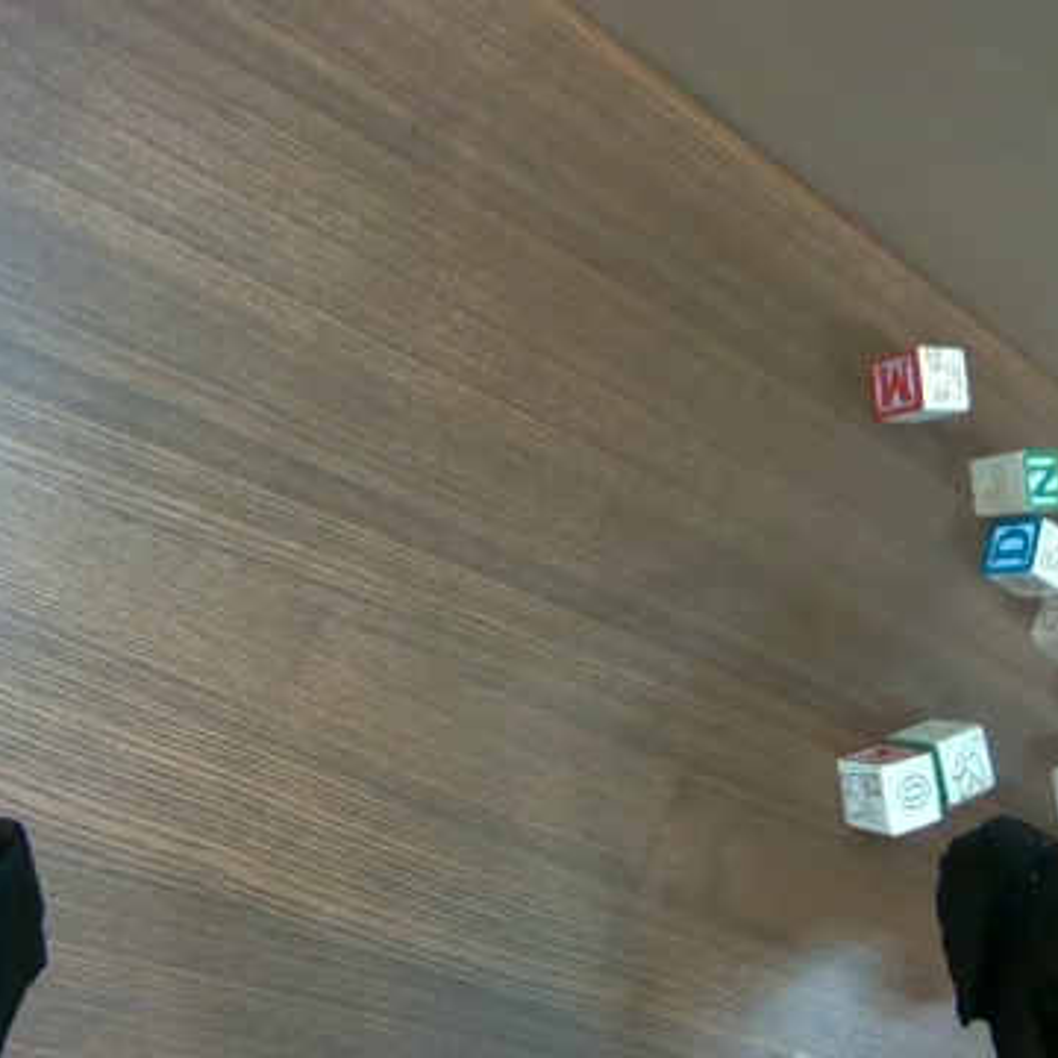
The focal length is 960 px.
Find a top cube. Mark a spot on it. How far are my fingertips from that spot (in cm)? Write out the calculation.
Where the fingertips would meet: at (496, 868), depth: about 9.5 cm
Top cube: at (921, 380), depth: about 43.9 cm
Forward = object depth - fingertip depth = 43.9 - 9.5 = 34.4 cm
Right of the fingertips: about 19.3 cm
Down from the fingertips: about -10.3 cm
Total distance = sqrt(forward^2 + right^2 + down^2) = sqrt(34.4^2 + 19.3^2 + (-10.3)^2) = 40.8 cm
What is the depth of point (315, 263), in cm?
35.4
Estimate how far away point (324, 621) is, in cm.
34.1
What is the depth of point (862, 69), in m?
0.393
